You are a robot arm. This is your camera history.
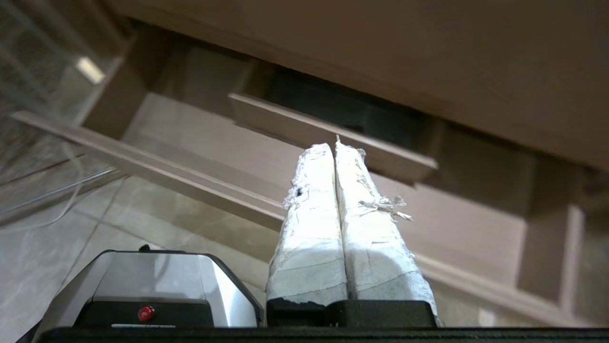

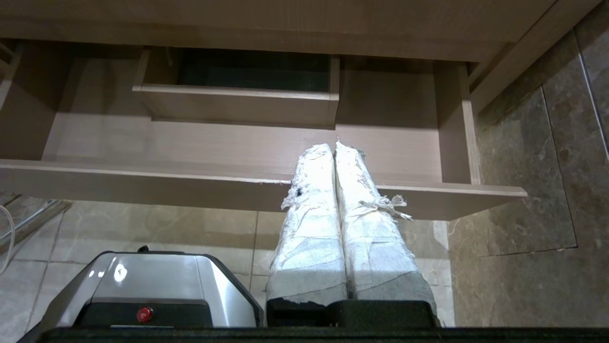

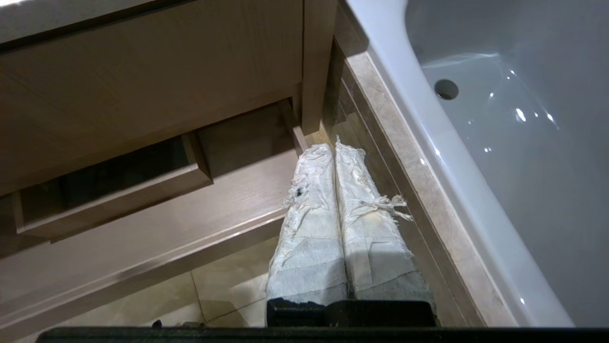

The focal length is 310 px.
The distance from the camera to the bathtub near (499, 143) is nine hundred thirty-eight millimetres.
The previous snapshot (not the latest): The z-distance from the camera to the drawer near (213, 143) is seven hundred thirteen millimetres.
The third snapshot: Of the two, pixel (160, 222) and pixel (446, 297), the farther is pixel (160, 222).
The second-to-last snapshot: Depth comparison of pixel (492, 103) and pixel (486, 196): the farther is pixel (492, 103).
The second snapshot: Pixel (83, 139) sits seven hundred nine millimetres from the camera.
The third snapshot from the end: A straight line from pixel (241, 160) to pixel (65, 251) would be six hundred thirty-three millimetres long.
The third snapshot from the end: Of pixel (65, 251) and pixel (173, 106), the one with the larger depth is pixel (65, 251).
